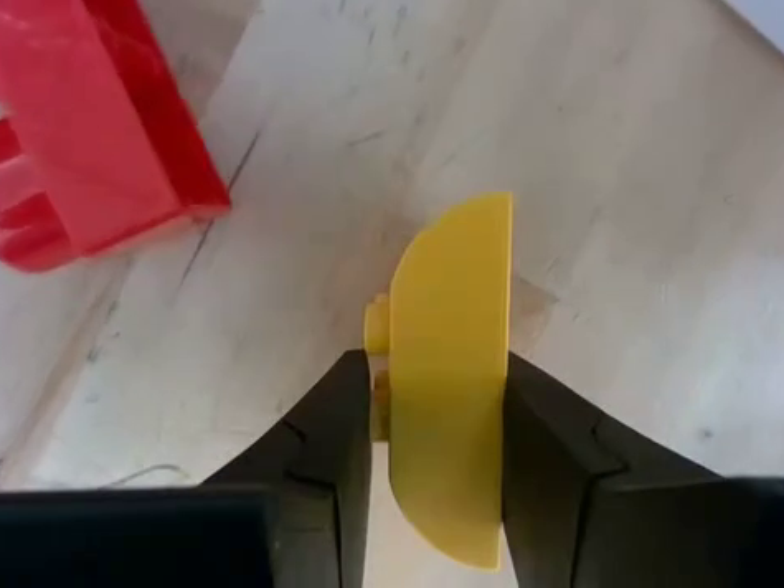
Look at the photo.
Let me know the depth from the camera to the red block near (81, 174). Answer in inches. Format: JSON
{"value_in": 3.1}
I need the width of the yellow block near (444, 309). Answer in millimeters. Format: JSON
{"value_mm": 19}
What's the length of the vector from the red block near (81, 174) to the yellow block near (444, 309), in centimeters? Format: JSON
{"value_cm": 5.8}
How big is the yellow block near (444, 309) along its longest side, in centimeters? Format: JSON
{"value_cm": 5.3}
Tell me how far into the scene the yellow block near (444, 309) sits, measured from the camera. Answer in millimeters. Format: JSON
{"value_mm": 86}
